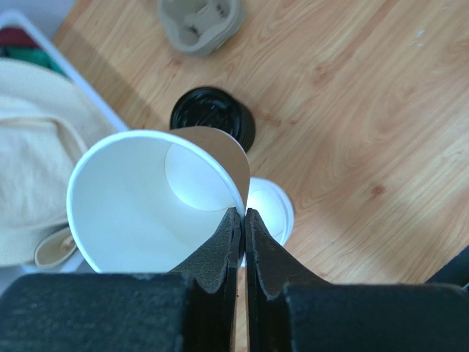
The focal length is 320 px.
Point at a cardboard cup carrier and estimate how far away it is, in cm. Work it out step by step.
Position in the image: (199, 22)
Endpoints: (163, 28), (239, 28)
Size in pixels = 239 - 163 = 76 px
True size: about 10.3 cm
Distance = focal length * true size / size in pixels = 320 * 10.3 / 76 = 43.4 cm
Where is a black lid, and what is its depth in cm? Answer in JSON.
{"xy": [214, 118], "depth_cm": 38.6}
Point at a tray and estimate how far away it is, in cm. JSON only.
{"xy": [24, 20], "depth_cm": 45.5}
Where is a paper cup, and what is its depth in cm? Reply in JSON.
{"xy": [140, 212], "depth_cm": 19.1}
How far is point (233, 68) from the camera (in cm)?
46.3
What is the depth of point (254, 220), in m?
0.124
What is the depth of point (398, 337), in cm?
2.9
